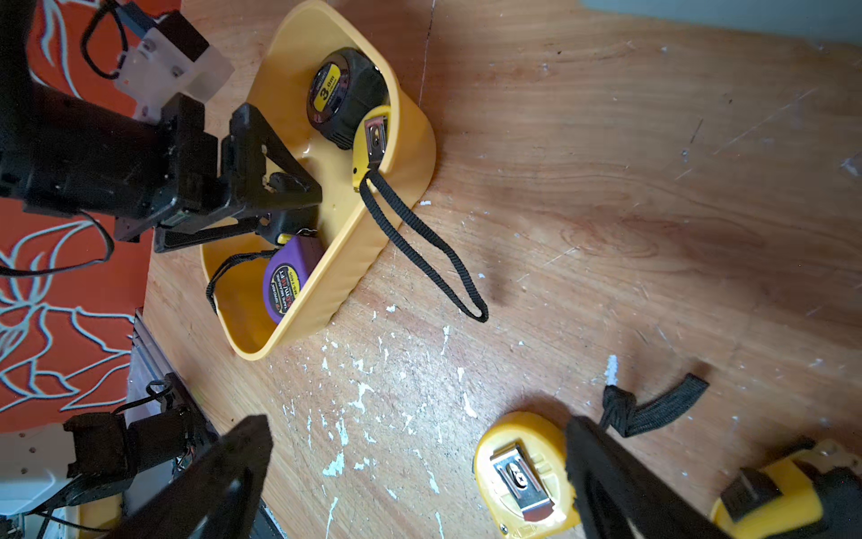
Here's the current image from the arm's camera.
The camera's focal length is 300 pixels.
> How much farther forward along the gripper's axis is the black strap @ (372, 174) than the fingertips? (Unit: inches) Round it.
I'd say 4 inches.
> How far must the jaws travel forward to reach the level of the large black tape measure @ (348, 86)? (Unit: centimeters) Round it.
The large black tape measure @ (348, 86) is 19 centimeters ahead.
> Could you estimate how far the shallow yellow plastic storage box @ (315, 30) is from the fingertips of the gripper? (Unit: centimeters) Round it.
approx 26 centimeters
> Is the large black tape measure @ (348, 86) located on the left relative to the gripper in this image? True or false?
true
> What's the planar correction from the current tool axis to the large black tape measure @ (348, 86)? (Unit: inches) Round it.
The in-plane displacement from the gripper axis to the large black tape measure @ (348, 86) amounts to 2 inches left and 4 inches up.
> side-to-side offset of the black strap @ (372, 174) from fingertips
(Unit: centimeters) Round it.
That's 3 centimeters left.
